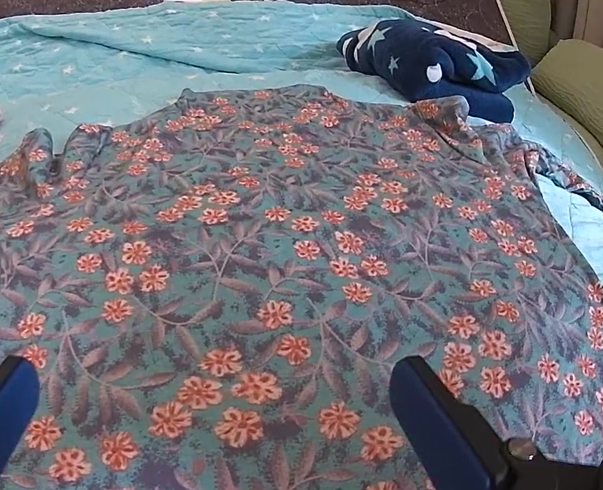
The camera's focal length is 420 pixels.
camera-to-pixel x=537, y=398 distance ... 20 cm.
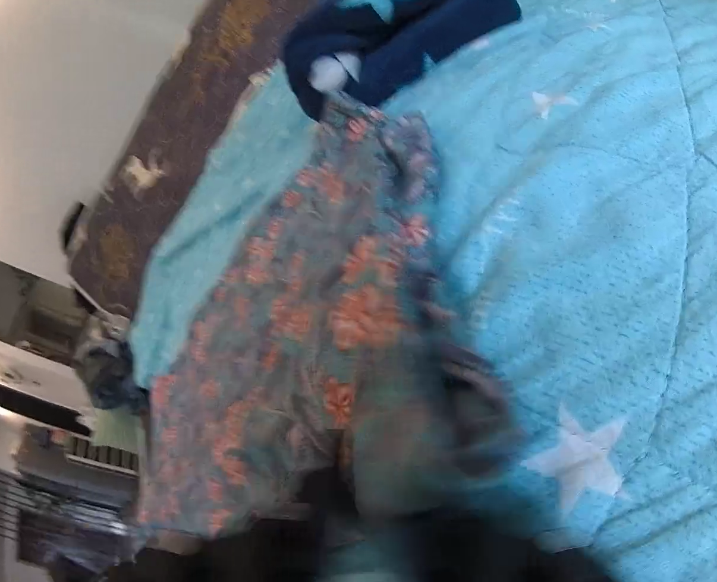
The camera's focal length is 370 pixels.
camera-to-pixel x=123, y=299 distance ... 122 cm.
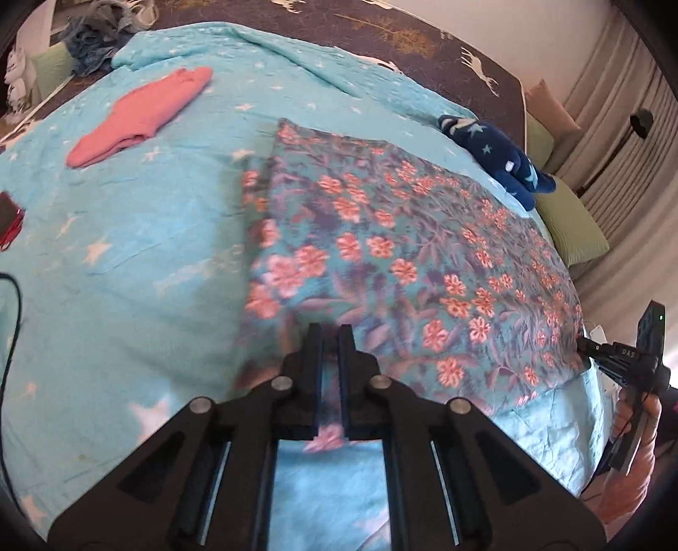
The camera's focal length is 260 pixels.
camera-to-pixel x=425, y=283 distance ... 16 cm.
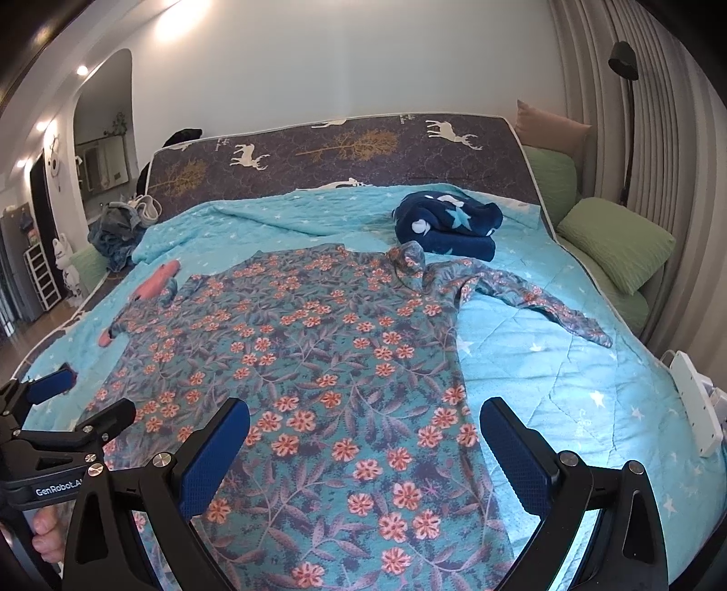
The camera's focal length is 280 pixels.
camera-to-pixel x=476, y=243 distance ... 49 cm.
